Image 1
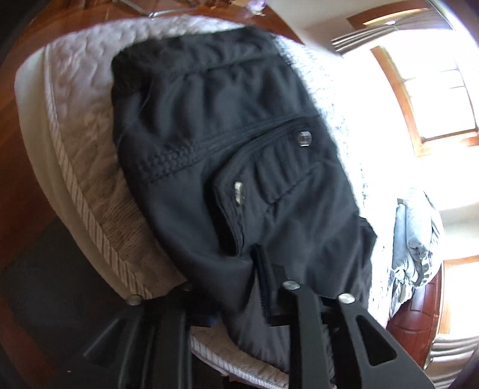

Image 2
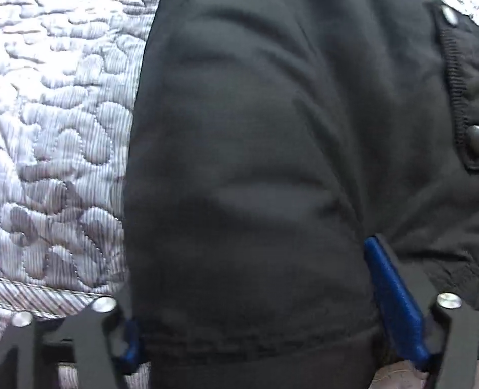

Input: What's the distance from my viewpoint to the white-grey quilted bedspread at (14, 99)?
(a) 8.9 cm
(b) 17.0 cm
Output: (b) 17.0 cm
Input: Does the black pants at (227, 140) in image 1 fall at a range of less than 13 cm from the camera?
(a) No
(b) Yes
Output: (b) Yes
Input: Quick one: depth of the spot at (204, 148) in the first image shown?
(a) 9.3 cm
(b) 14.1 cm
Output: (a) 9.3 cm
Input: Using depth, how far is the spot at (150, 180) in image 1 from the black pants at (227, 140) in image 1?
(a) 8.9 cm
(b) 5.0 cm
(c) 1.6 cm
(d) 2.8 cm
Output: (b) 5.0 cm
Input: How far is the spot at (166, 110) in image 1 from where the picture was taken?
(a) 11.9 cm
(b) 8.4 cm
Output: (b) 8.4 cm
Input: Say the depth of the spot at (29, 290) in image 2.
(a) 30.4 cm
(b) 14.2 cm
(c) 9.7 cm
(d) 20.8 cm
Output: (b) 14.2 cm
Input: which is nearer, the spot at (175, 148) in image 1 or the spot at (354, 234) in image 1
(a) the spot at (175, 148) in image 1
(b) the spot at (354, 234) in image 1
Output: (a) the spot at (175, 148) in image 1
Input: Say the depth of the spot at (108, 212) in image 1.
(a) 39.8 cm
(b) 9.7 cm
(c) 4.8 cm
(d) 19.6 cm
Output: (b) 9.7 cm
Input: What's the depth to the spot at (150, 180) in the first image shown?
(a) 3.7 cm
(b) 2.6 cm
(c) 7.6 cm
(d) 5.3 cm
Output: (c) 7.6 cm
